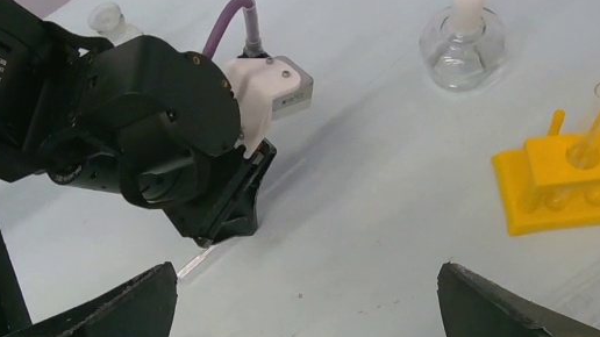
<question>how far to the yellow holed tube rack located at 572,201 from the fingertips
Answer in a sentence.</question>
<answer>The yellow holed tube rack located at 572,201 lies roughly 0.317 m from the fingertips.</answer>
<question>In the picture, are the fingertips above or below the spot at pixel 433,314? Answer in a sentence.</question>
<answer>In the picture, the fingertips are above the spot at pixel 433,314.</answer>
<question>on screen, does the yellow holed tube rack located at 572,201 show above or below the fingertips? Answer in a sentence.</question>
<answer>In the picture, the yellow holed tube rack located at 572,201 is above the fingertips.</answer>
